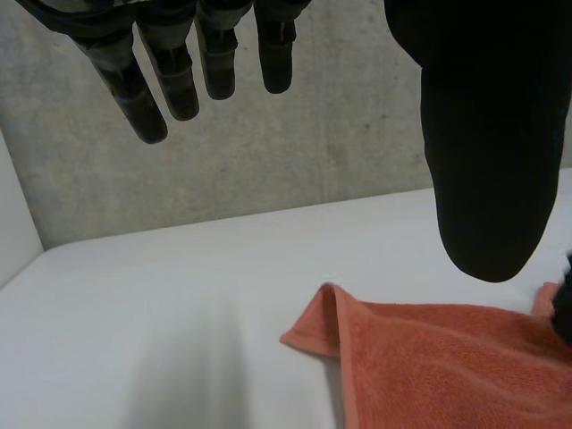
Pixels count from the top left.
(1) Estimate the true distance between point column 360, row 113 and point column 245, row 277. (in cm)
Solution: 43.8 cm
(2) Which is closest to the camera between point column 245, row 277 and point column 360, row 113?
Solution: Point column 245, row 277
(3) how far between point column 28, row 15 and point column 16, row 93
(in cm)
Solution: 12.5 cm
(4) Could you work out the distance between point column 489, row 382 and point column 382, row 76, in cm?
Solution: 60.6 cm
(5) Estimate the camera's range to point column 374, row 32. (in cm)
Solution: 67.4 cm
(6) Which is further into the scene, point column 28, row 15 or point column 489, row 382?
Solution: Point column 28, row 15
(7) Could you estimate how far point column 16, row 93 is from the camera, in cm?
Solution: 58.9 cm
